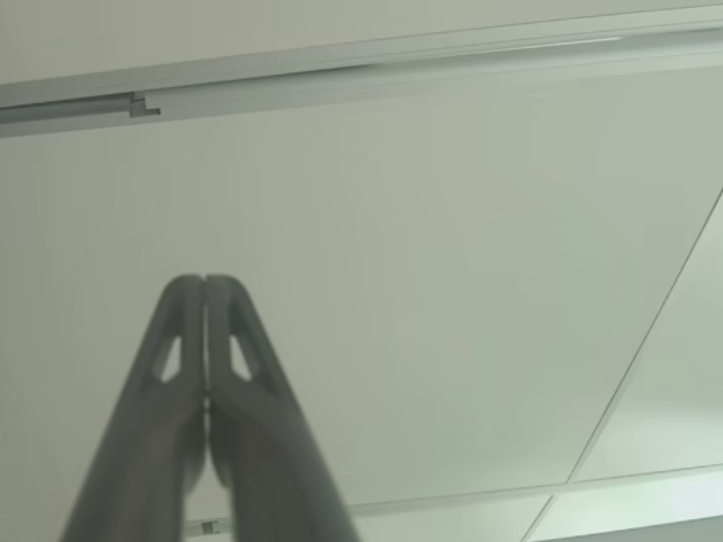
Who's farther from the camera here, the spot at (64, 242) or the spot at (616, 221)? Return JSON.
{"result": "spot at (616, 221)"}
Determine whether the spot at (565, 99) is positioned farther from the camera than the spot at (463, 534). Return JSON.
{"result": false}
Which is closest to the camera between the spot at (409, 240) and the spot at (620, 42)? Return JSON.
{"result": "spot at (620, 42)"}
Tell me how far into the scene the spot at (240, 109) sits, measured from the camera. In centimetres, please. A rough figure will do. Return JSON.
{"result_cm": 71}
